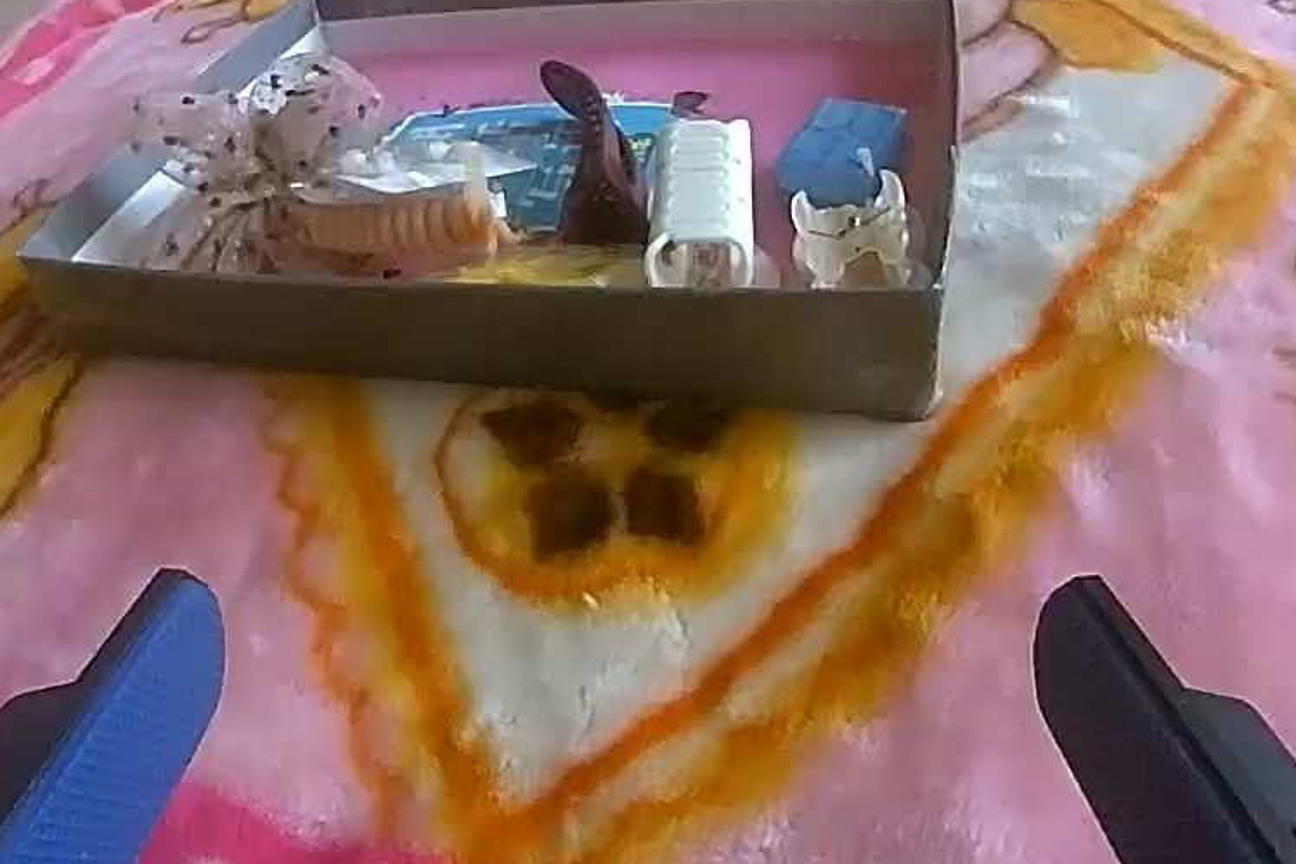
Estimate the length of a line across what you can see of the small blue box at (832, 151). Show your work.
Real size ≈ 3.4 cm
Edges: (787, 145), (897, 160)
Size in the image = sqrt((897 - 787)^2 + (160 - 145)^2) = 111 px
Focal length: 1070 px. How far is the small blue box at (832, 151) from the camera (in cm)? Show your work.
Distance = focal length * real size / size in the image = 1070 * 3.4 / 111 = 32.8 cm
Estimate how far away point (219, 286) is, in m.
0.298
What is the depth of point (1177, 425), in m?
0.241
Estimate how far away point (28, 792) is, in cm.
7.1
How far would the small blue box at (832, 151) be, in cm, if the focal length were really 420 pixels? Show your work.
Distance = focal length * real size / size in the image = 420 * 3.4 / 111 = 12.9 cm
